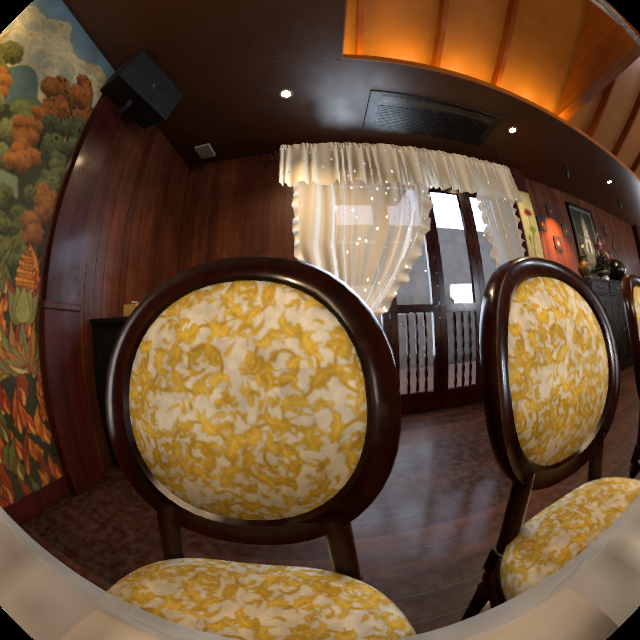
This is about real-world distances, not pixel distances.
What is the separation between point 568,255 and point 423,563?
12.628 feet

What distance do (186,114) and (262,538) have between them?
2.620 m

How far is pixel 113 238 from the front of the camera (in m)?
1.302

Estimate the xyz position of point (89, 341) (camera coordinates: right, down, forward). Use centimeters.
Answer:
(-136.9, 12.8, 110.4)

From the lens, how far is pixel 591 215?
225.4cm

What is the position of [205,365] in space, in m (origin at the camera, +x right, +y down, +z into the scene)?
(-0.163, 0.065, 0.339)

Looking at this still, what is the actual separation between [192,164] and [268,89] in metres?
1.300

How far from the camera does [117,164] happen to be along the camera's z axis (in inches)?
46.77

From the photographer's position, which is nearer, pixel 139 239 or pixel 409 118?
pixel 139 239

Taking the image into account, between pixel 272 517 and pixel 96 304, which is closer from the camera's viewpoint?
pixel 272 517

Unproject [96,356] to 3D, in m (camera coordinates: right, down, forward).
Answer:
(-1.331, 0.217, 1.126)

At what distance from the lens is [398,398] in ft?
1.052

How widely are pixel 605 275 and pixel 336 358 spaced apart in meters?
4.309

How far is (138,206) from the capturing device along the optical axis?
1.537m

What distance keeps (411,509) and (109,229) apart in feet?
7.740

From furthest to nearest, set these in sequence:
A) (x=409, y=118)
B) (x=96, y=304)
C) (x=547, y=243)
(x=547, y=243) > (x=409, y=118) > (x=96, y=304)

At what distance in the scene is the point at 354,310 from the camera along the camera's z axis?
369 millimetres

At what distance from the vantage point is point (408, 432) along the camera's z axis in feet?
5.955

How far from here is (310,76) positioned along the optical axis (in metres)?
1.310

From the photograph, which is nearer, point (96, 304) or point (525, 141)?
point (96, 304)

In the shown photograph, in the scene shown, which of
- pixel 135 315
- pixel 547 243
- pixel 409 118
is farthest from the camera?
pixel 547 243

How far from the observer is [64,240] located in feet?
2.723

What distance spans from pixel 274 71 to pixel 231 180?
124.7cm
